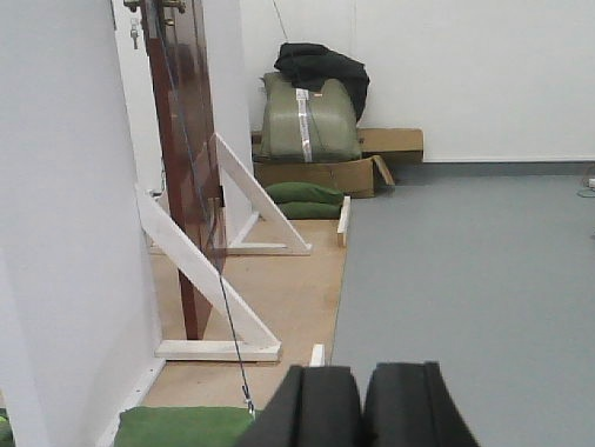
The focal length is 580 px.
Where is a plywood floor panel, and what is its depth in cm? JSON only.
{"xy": [293, 294], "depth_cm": 232.7}
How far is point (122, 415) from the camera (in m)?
1.317
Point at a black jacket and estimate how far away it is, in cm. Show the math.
Location: (316, 62)
Edges: (280, 50), (366, 95)
Size in the image = sqrt((366 - 280)^2 + (95 - 50)^2) = 97 px
Physical size ≈ 61.5 cm
Depth = focal length * physical size / size in the image = 580 * 61.5 / 97 = 367.7 cm
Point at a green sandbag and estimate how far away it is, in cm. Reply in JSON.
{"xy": [171, 445], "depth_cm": 123.2}
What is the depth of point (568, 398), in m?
1.691
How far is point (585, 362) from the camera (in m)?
1.865
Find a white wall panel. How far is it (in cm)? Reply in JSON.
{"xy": [60, 234], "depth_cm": 129.0}
